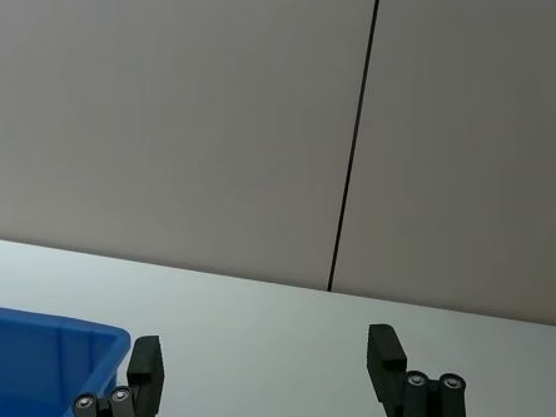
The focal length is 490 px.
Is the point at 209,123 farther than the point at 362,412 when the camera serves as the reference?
Yes

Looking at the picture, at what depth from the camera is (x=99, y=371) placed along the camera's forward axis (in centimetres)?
29.5

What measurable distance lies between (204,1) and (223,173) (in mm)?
182

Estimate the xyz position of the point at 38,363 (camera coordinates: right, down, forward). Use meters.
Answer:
(-0.174, 0.113, 0.344)

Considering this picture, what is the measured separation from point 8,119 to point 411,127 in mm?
463

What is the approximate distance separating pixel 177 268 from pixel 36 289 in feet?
0.521

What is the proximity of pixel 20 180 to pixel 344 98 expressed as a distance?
1.328ft

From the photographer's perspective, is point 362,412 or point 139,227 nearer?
point 362,412

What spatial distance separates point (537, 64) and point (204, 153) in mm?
347

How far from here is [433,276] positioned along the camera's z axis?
569mm

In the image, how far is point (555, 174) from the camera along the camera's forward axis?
1.687 feet

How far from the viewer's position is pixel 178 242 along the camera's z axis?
23.51 inches

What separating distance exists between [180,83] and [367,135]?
20.9 cm

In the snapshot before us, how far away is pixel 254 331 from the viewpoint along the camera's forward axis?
1.598 ft

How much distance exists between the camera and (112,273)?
56.2 centimetres

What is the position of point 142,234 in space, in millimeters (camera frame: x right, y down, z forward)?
(-168, 33, 600)

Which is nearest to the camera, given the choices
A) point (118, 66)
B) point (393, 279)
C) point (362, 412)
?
point (362, 412)

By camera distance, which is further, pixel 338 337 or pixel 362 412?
pixel 338 337

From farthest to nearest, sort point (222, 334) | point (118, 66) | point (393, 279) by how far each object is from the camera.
1. point (393, 279)
2. point (118, 66)
3. point (222, 334)

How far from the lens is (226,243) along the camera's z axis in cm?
58.9

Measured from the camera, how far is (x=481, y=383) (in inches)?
17.64

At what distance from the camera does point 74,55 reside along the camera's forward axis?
53.8cm

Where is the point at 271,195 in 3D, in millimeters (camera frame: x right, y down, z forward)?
(-8, -14, 563)
